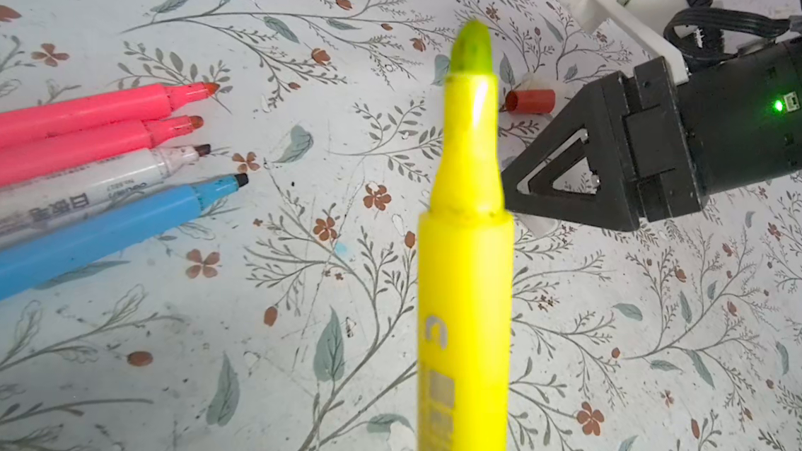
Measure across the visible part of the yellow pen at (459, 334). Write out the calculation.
Physical size ~ 1.3 cm
Endpoints: (418, 334), (509, 336)
Size in pixels = sqrt((509 - 418)**2 + (336 - 334)**2) = 91 px
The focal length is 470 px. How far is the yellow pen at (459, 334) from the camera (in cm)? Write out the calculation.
Depth = focal length * physical size / size in pixels = 470 * 1.3 / 91 = 6.7 cm
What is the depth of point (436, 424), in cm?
6.9
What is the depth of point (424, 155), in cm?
29.9
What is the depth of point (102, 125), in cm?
20.2
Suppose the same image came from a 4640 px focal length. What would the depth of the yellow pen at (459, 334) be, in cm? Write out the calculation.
Depth = focal length * physical size / size in pixels = 4640 * 1.3 / 91 = 66.3 cm
